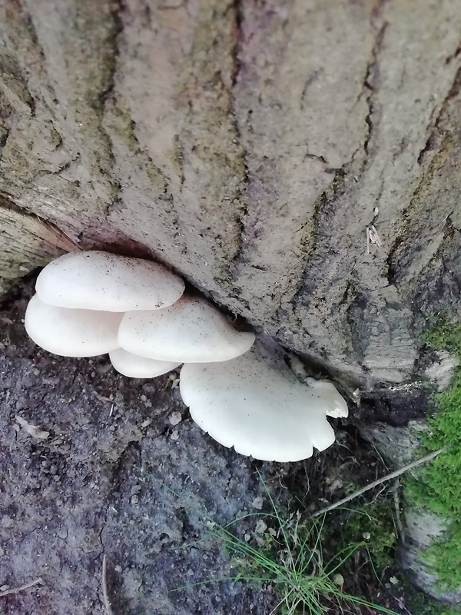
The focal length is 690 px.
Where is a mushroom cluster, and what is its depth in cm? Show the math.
Pixel: (177, 338)
Opposite edges: (41, 274), (333, 440)
Span in pixels = √((333 - 41)² + (440 - 274)²) = 336 px
Actual span ≈ 18.4 cm
Depth = focal length × actual span / span in pixels = 690 × 18.4 / 336 = 37.8 cm
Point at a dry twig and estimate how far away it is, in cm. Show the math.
Pixel: (381, 480)
Opposite edges: (312, 516), (446, 447)
Span in pixels = √((446 - 312)² + (516 - 447)²) = 151 px
Actual span ≈ 9.2 cm
Depth = focal length × actual span / span in pixels = 690 × 9.2 / 151 = 42.0 cm
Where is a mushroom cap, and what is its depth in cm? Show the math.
Pixel: (257, 407)
Opposite edges: (180, 377), (334, 437)
Span in pixels = √((334 - 180)² + (437 - 377)²) = 165 px
Actual span ≈ 9.3 cm
Depth = focal length × actual span / span in pixels = 690 × 9.3 / 165 = 38.9 cm
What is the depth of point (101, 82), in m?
0.271
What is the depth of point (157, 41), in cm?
24.9
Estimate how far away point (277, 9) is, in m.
0.239
